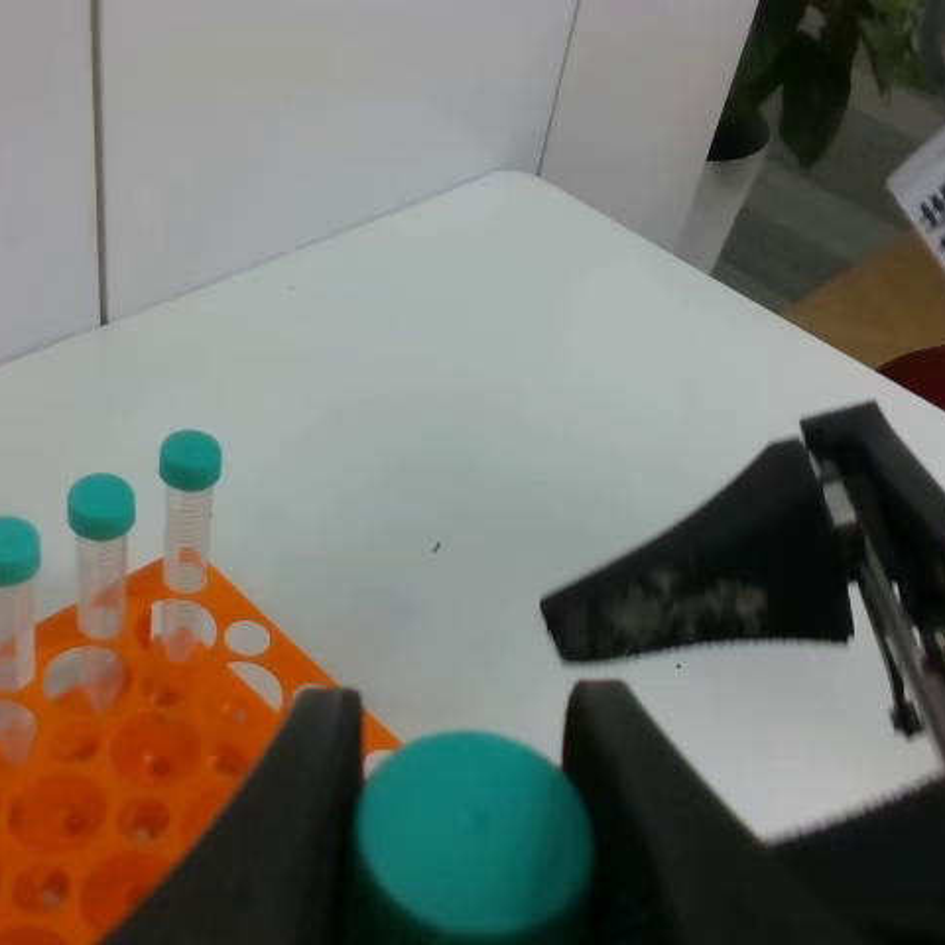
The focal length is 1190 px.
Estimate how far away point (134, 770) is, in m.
0.37
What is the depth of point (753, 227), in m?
2.27
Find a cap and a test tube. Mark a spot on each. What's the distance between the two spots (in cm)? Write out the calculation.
Cap: at (471, 841), depth ≈ 10.2 cm
Test tube: at (2, 546), depth ≈ 34.0 cm
Gap across the image ≈ 12.6 cm
Depth gap = 34.0 - 10.2 = 23.8 cm
Total distance = √(gap across the image² + depth gap²) = √(12.6² + 23.8²) = 26.9 cm
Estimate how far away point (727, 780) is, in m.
0.45
